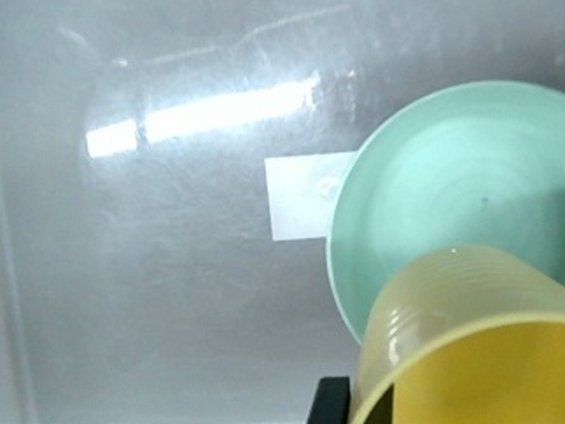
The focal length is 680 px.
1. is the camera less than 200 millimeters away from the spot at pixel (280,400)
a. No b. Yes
a
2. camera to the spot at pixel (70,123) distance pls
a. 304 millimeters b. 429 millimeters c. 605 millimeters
a
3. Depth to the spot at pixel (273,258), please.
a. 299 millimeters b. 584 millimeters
a
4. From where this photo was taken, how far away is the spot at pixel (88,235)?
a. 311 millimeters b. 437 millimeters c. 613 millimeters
a
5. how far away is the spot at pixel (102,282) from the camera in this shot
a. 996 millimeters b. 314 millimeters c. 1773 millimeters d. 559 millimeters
b
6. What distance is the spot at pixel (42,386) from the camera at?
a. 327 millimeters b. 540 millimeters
a
